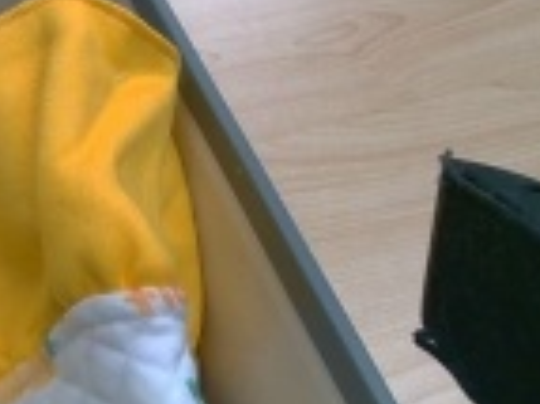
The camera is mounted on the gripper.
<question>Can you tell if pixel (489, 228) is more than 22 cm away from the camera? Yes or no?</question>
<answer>No.</answer>
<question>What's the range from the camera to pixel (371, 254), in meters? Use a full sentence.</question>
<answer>Pixel (371, 254) sits 0.319 m from the camera.</answer>
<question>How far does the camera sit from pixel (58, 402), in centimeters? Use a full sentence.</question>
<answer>From the viewpoint of this photo, pixel (58, 402) is 18.4 cm away.</answer>
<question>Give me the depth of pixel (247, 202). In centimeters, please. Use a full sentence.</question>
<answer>The distance between the lens and pixel (247, 202) is 21.2 cm.</answer>
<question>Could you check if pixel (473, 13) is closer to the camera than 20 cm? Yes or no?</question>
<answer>No.</answer>
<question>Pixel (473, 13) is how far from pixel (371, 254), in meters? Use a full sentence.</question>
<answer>From pixel (371, 254) to pixel (473, 13) it is 0.162 m.</answer>
